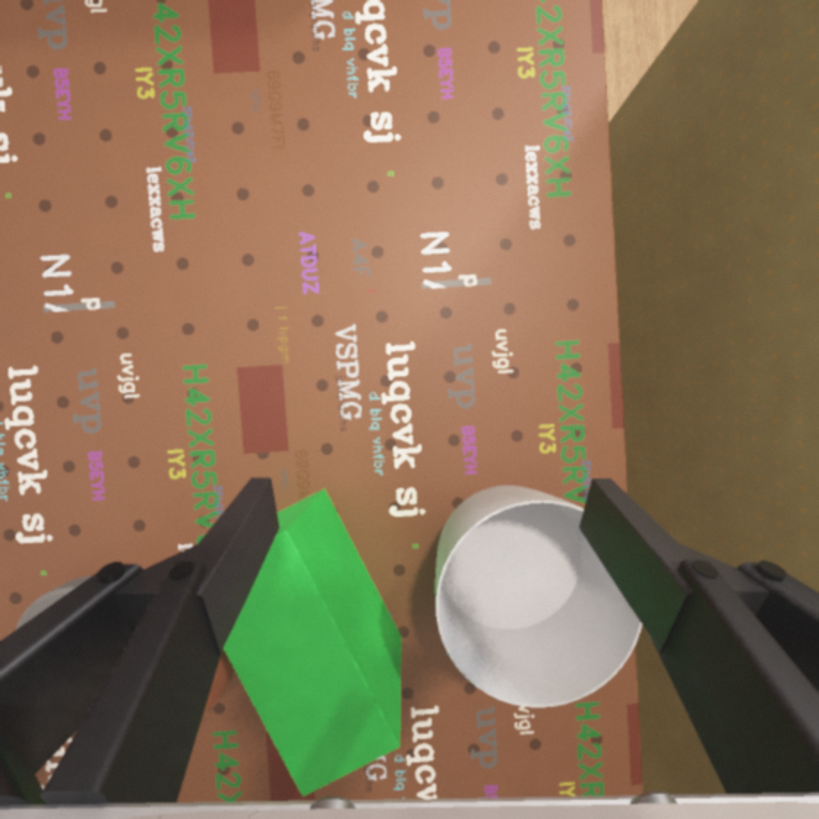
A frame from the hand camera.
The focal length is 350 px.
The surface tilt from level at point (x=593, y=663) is 86 deg.
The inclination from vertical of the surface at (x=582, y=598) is 8 deg.
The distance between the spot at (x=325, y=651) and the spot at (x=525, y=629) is 0.17 m.
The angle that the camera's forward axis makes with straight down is 2 deg.
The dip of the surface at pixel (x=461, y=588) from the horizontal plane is 0 deg.
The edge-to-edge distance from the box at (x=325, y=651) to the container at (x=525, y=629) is 0.04 m.
